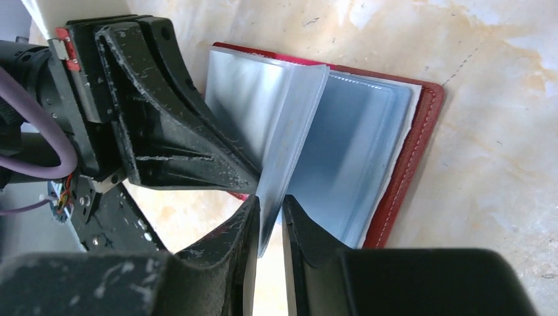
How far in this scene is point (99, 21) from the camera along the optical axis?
0.149 m

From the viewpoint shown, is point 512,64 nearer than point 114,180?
Yes

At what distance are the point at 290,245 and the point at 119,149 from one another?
14.3 centimetres

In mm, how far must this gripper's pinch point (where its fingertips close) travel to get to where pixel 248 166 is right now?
42

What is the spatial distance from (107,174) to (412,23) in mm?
193

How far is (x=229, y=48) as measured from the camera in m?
0.208

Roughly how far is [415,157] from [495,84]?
4.5cm

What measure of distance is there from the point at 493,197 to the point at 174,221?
238mm

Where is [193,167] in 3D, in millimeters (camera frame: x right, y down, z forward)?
(-57, 5, 189)

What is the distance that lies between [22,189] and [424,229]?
25.66 inches

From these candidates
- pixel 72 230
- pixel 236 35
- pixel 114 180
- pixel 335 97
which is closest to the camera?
pixel 335 97

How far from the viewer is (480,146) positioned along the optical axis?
0.415ft

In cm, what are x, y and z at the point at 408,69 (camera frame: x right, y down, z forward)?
(6.5, -4.6, 14.3)

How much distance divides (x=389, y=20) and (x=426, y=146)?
68 millimetres

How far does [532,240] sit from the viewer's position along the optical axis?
0.387 ft

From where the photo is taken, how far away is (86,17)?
0.150 metres

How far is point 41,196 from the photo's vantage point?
16.78 inches

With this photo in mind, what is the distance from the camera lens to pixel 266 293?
0.202 m

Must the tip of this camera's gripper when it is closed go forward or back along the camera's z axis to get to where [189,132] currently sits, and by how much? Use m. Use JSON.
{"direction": "forward", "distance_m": 0.020}

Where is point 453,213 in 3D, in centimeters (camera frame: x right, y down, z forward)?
(8.3, 2.5, 13.4)

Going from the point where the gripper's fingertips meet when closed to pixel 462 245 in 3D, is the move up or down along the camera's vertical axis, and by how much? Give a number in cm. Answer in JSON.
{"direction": "down", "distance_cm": 1.9}

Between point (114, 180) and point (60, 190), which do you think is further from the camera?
point (60, 190)

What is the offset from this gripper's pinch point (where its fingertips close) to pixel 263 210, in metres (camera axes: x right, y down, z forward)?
(-0.004, 0.006, 0.002)

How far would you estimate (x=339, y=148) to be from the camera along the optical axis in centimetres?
15.5

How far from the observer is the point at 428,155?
0.456 feet

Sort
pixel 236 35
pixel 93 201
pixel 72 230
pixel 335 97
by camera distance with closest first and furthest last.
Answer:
pixel 335 97 → pixel 236 35 → pixel 93 201 → pixel 72 230

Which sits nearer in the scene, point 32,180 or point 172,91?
point 172,91
